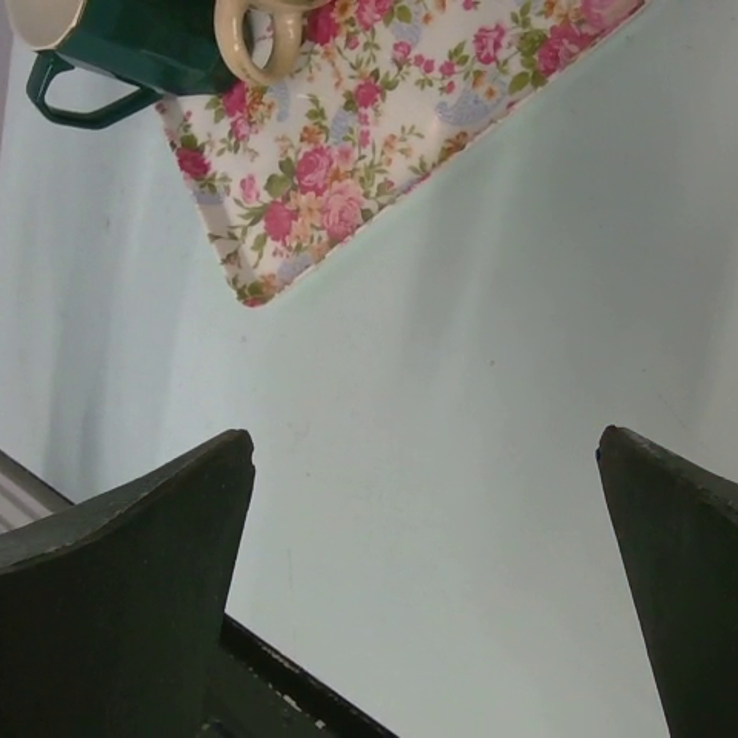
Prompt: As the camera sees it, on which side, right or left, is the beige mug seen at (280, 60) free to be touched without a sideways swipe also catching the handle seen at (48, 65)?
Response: right

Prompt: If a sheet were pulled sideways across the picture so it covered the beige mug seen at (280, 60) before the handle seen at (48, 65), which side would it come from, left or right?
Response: right

